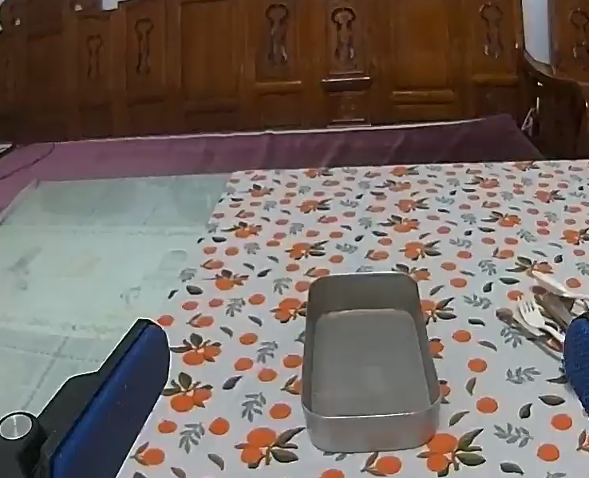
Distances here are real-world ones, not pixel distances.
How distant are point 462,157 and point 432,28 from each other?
495 millimetres

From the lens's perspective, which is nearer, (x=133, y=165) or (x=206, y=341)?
(x=206, y=341)

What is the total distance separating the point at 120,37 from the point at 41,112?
0.46 meters

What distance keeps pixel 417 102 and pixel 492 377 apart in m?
1.20

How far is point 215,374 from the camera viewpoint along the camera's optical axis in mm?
522

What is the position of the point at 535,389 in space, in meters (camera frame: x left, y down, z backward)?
(-0.238, 0.160, -0.439)

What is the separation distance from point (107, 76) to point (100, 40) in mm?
140

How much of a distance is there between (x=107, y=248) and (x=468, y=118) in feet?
3.92

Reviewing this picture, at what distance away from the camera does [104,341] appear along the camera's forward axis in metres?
0.59

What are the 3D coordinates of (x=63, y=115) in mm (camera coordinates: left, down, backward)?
(912, -448, -1717)

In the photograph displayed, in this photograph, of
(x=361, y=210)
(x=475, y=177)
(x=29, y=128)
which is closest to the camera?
(x=361, y=210)

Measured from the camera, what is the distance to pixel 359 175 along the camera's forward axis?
92.9 centimetres

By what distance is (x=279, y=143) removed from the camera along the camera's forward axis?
1.45 metres

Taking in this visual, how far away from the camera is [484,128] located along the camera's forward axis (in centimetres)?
138.9

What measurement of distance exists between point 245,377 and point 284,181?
493 mm

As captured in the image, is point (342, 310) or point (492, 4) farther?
point (492, 4)

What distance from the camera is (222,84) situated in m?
1.58

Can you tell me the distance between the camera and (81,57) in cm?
164.3

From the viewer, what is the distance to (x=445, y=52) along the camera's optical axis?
56.66 inches

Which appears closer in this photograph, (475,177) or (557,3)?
(475,177)

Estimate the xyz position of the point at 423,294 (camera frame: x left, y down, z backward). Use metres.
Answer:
(-0.161, 0.072, -0.602)

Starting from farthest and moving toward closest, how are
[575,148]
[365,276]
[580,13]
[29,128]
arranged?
[29,128] > [580,13] > [575,148] > [365,276]

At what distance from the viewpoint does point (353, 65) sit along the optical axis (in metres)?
1.50
